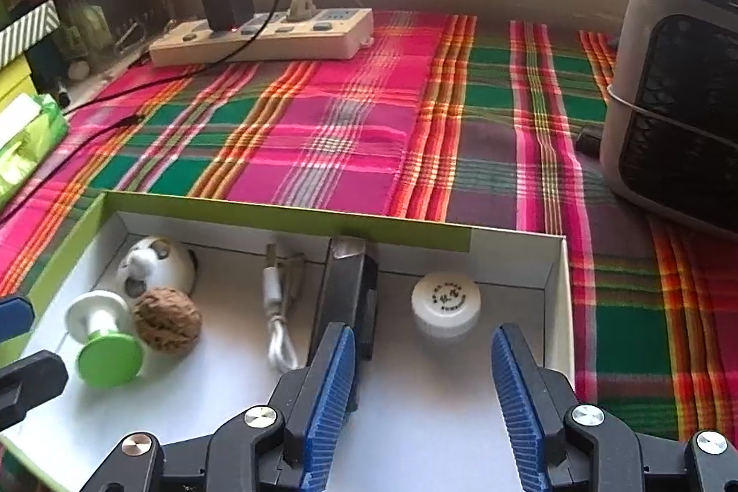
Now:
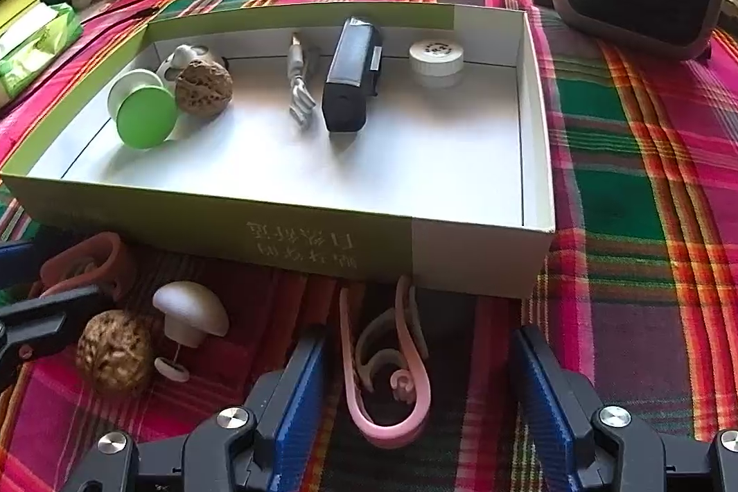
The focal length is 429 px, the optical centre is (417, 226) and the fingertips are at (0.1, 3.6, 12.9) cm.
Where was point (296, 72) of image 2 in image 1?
[274, 310]
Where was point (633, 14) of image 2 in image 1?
[699, 197]
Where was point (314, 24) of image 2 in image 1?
[296, 230]
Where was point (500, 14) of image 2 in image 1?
[532, 236]
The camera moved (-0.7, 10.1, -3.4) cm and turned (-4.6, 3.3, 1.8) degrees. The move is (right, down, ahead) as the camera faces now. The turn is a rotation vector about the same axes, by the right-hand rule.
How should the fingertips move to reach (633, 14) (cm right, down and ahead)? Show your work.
Same point in image 1: (699, 197)
Lens distortion: too large to triangulate
Depth ≈ 22.3 cm
Right of the camera ≈ 13.8 cm
Down from the camera ≈ -13.5 cm
Offset = (right, down, depth) - fingertips = (13.8, -13.5, 22.3) - (0.1, 3.6, 12.9) = (13.7, -17.1, 9.4) cm
Between the fingers? no
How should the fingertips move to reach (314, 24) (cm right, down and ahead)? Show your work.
Same point in image 1: (296, 230)
Lens distortion: too large to triangulate
Depth ≈ 21.4 cm
Right of the camera ≈ -5.7 cm
Down from the camera ≈ -11.2 cm
Offset = (right, down, depth) - fingertips = (-5.7, -11.2, 21.4) - (0.1, 3.6, 12.9) = (-5.8, -14.8, 8.5) cm
Between the fingers? no
